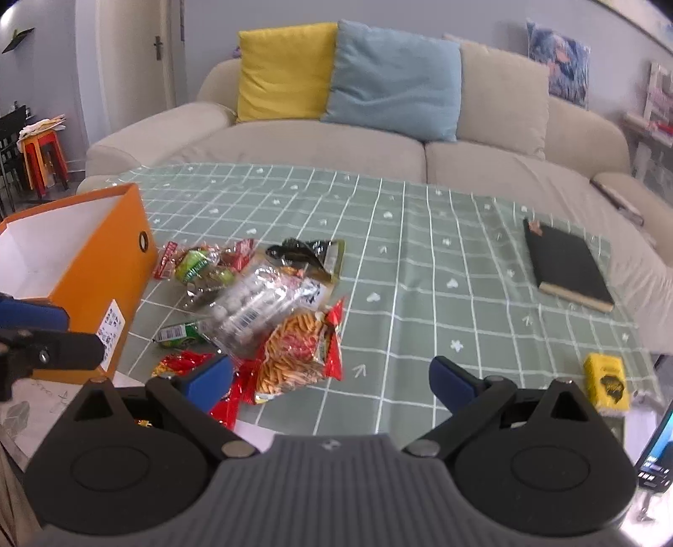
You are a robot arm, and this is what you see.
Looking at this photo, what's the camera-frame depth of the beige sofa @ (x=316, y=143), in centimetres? 77.2
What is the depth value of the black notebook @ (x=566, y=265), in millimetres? 398
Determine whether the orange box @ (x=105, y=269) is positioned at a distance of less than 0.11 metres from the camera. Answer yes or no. no
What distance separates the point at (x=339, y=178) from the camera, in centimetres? 62.6
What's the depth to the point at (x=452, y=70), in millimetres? 809
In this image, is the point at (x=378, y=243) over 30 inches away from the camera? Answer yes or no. no
